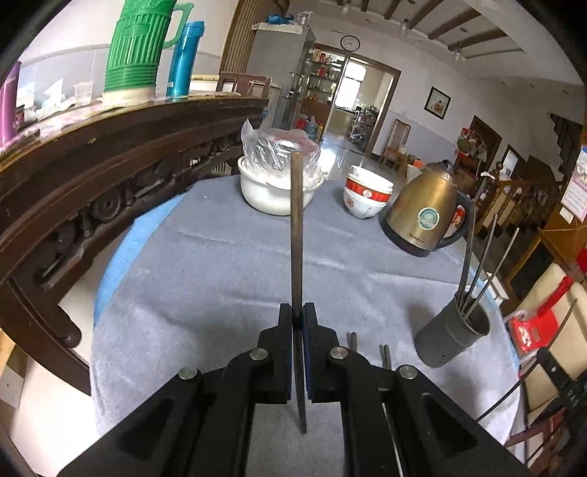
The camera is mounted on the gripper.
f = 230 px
Tell me how far into the scene point x=279, y=176 sits, measured from the camera. (in metres) Tell me briefly.
0.388 m from the camera.

Find the distance between point x=456, y=309 and the camera. (in metres) Answer in a sentence.
It's about 0.226 m away.

Find the real distance, not the image one, between point x=256, y=73 and point x=279, y=176. (in metres) Tell me briefly.
Estimated: 2.689 m.

Distance of point x=330, y=82 from the lens (metres)? Answer in a sentence.
I'd estimate 3.463 m.

what is distance of point x=115, y=161 to the camera
(in metres) Answer in a sentence.
The depth is 0.245 m.

